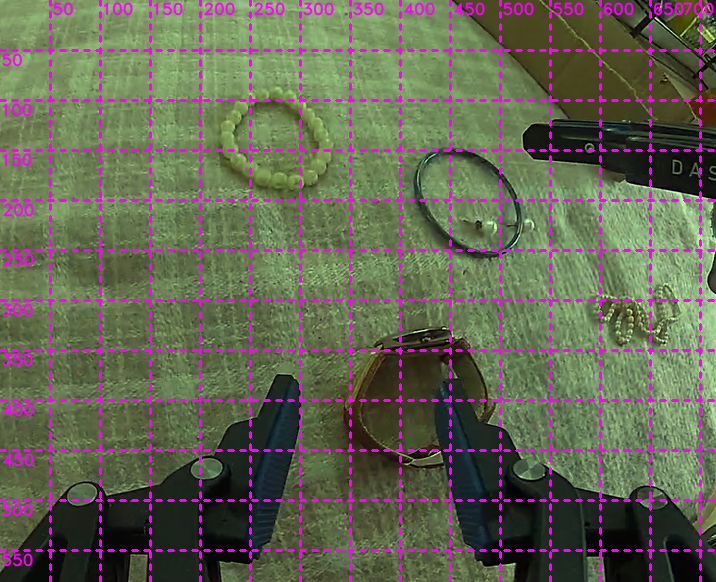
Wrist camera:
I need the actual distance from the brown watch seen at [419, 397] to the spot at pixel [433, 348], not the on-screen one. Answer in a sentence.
I'd say 2.3 cm.
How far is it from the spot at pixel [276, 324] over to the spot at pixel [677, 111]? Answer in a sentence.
The distance is about 45.3 cm.
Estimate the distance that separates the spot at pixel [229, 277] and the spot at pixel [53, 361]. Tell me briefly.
About 8.1 cm apart.
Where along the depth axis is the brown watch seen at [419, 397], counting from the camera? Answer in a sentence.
The depth is 17.7 cm.
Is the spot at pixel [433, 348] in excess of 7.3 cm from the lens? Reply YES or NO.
YES
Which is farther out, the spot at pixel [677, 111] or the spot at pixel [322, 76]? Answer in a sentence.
The spot at pixel [677, 111] is farther.
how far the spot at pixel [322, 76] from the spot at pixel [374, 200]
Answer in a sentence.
That's roughly 8.8 cm.
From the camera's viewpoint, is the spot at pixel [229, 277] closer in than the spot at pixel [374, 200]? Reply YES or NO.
YES
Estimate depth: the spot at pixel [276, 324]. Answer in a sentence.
It's 16.7 cm away.
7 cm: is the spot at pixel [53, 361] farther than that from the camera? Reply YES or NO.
YES
